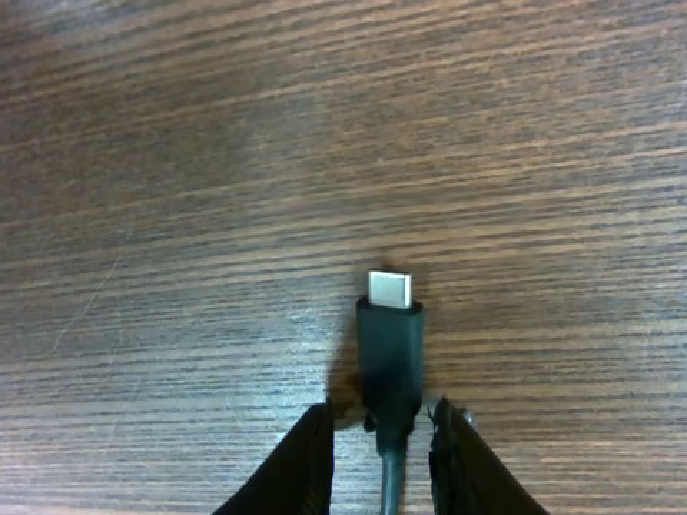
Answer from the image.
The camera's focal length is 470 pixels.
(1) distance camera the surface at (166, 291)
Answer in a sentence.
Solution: The surface at (166, 291) sits about 0.097 m away.
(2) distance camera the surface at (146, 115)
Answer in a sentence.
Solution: The surface at (146, 115) sits about 0.085 m away.
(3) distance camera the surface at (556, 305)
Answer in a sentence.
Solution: The surface at (556, 305) sits about 0.078 m away.
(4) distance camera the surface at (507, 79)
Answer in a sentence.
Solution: The surface at (507, 79) sits about 0.069 m away.
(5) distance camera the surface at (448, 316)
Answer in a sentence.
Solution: The surface at (448, 316) sits about 0.084 m away.
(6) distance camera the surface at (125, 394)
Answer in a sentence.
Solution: The surface at (125, 394) sits about 0.109 m away.
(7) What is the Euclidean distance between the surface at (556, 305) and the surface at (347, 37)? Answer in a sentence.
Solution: That's roughly 0.057 m.
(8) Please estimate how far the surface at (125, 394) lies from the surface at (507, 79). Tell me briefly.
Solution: Approximately 0.102 m.
